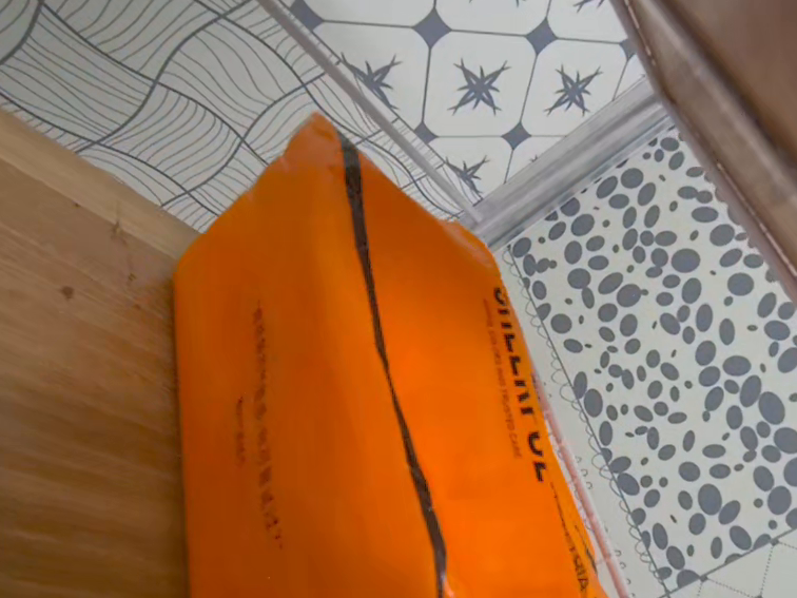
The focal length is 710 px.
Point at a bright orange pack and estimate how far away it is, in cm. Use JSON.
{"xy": [373, 460], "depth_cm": 13.8}
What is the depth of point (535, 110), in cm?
57.7
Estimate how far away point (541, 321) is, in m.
0.63
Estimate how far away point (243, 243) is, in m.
0.19
